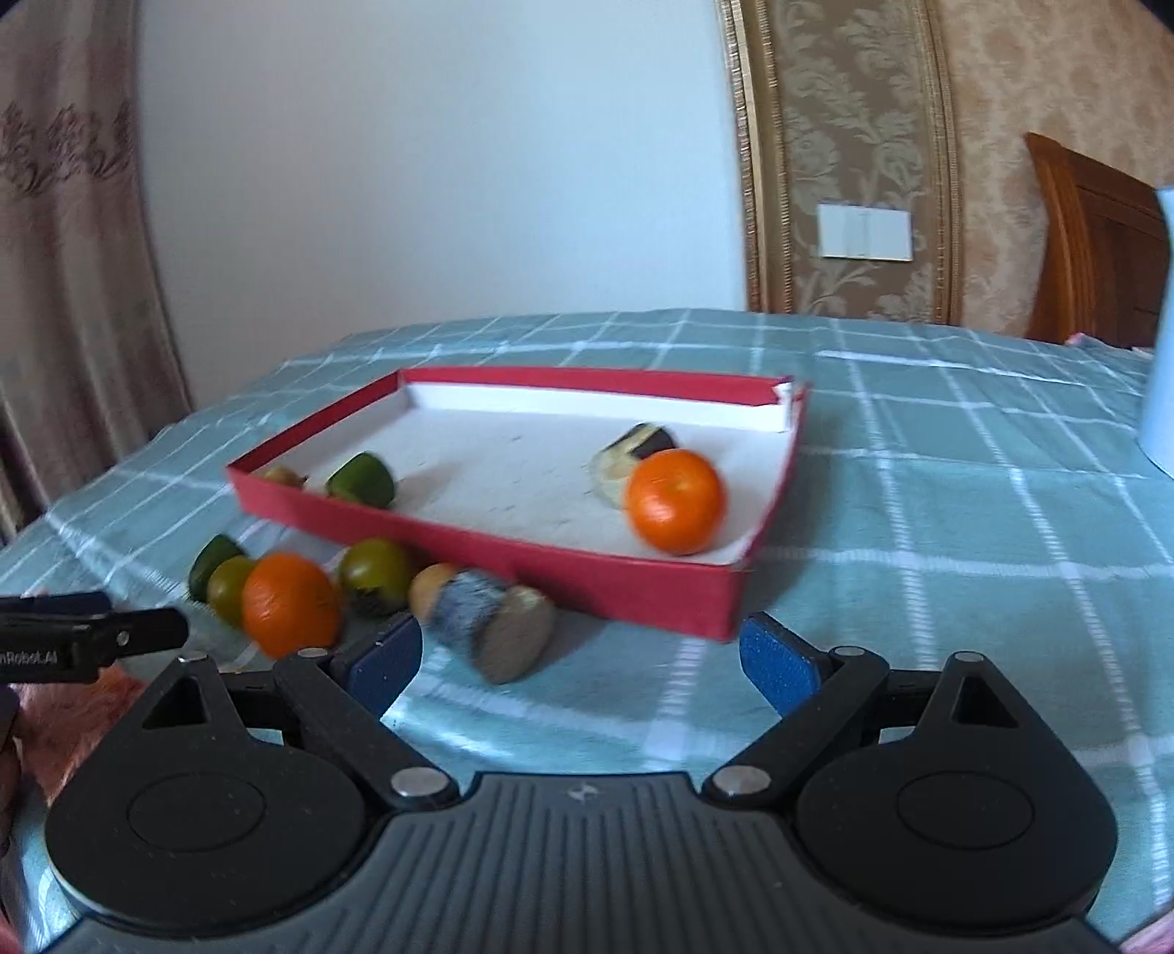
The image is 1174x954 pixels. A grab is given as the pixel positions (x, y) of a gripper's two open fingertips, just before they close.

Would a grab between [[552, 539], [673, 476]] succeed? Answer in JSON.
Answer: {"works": false, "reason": "slips"}

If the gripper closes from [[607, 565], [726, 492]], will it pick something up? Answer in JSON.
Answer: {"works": true}

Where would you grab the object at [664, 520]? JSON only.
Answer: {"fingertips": [[603, 535], [746, 518]]}

